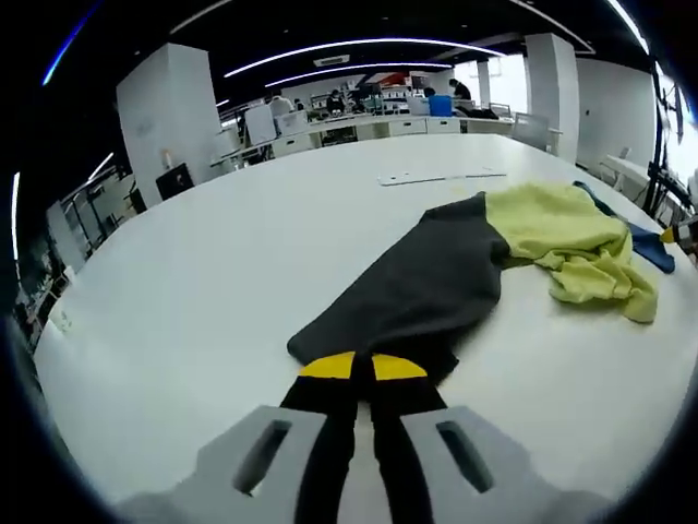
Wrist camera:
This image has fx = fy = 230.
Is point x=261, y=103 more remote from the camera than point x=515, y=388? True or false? True
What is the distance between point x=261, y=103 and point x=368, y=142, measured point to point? Close to 66.0 inches.
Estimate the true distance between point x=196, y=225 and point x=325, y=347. It's about 19.1 inches.
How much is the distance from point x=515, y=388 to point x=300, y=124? It's about 92.1 inches.
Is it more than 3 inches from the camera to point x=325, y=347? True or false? True
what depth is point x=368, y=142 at That's 33.7 inches.
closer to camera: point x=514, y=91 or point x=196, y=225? It looks like point x=196, y=225 is nearer.
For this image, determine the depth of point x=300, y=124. Approximately 74.5 inches.
